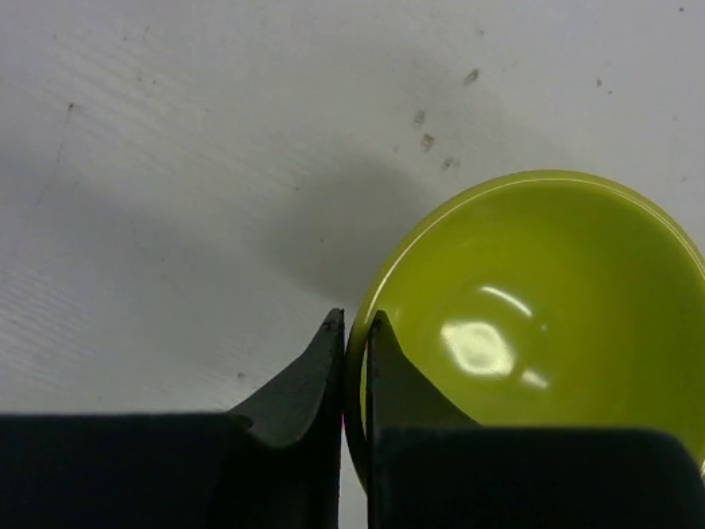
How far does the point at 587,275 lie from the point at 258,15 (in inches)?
6.34

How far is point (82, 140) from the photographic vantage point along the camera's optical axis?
202mm

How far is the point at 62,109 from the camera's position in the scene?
0.654 feet

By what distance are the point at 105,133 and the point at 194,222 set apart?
46mm

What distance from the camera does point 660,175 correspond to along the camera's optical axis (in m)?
0.271

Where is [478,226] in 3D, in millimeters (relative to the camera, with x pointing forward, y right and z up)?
(155, 38, 11)

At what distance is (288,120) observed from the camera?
0.721 feet

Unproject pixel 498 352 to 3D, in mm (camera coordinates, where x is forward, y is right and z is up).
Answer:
(181, 52, -31)

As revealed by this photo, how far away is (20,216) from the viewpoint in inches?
7.89

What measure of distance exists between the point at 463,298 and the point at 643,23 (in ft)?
0.636

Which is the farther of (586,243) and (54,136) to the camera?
(54,136)

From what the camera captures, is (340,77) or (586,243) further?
(340,77)

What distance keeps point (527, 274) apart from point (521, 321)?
1.9cm

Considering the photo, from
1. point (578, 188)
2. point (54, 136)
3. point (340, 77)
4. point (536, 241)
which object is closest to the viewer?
point (578, 188)

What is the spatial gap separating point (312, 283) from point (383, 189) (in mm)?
52

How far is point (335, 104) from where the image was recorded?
224 millimetres

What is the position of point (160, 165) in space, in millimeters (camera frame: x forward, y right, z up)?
(210, -75, 39)

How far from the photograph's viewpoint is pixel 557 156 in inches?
9.99

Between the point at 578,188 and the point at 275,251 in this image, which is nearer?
the point at 578,188

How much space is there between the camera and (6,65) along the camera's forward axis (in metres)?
0.194

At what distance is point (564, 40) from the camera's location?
9.73 inches

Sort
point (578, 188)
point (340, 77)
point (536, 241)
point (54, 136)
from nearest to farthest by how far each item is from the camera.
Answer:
point (578, 188) < point (536, 241) < point (54, 136) < point (340, 77)

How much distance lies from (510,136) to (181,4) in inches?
6.00
